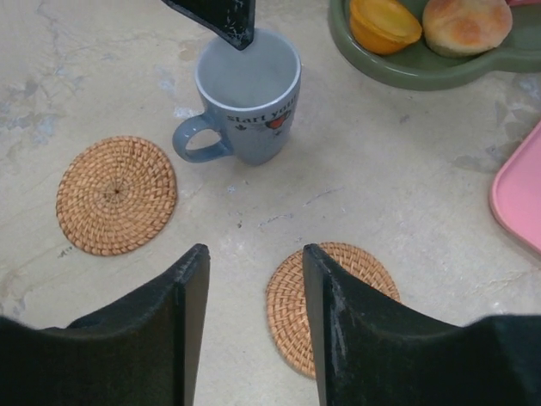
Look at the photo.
> Is a small rightward camera yaw a good way to centre the woven brown coaster seen at (x=117, y=189)?
No.
> Pushing the woven brown coaster seen at (x=117, y=189) from its right side in the image, would it travel toward the middle or the edge of the photo?
The edge.
